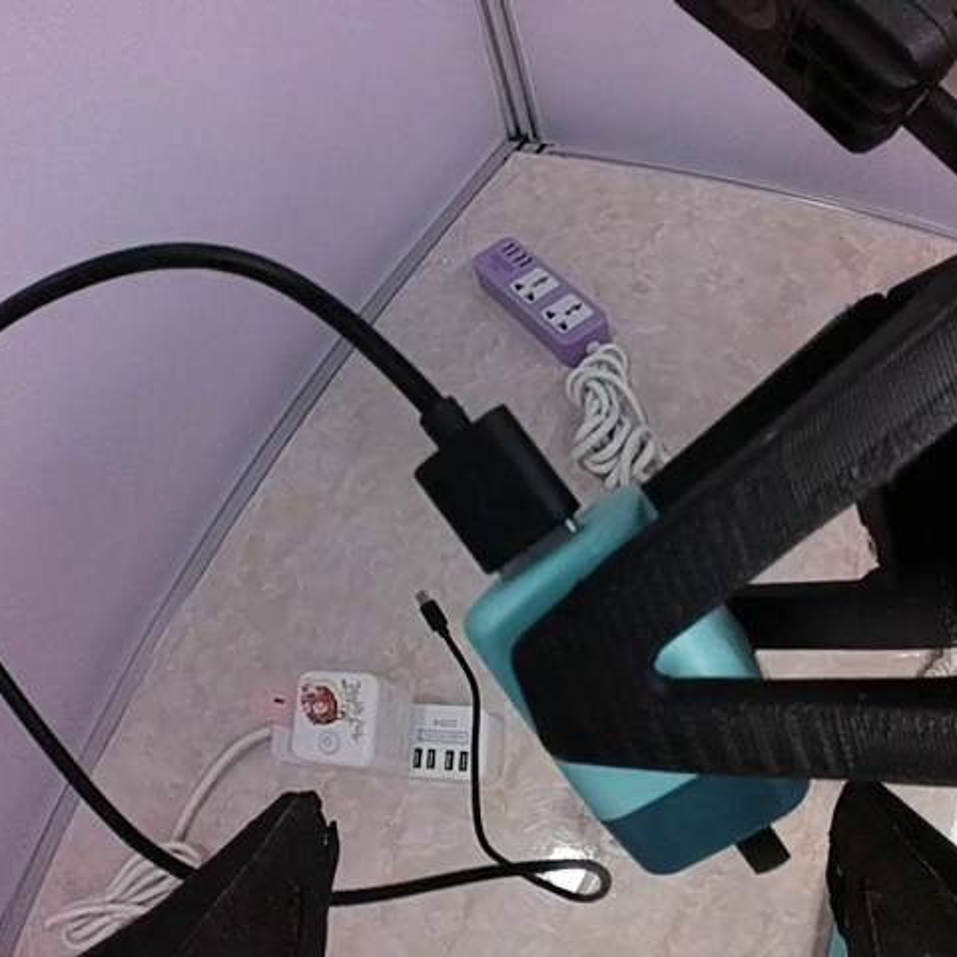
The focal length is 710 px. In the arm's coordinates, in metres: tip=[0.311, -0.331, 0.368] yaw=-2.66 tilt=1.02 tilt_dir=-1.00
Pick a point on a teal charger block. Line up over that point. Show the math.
Teal charger block: at (672, 818)
Spot straight below the gripper: (579, 827)
Error right in the image: about 0.014 m
Error up in the image: about -0.001 m
Image right, in the arm's axes = (cos(yaw), sin(yaw)) = (cos(-2.66), sin(-2.66)) = (-0.886, -0.463)
Image up, in the arm's axes = (-sin(yaw), cos(yaw)) = (0.463, -0.886)
Move = error right * image right + error up * image up = 0.014 * (-0.886, -0.463) + (-0.001) * (0.463, -0.886) = (-0.013, -0.006) m
Target = tip + move = (0.311, -0.331) + (-0.013, -0.006) = (0.298, -0.337) m
Distance to move = sqrt((-0.013)^2 + (-0.006)^2) = 0.014 m
Already lined up (within 0.02 m)? 0.014 < 0.02, so yes
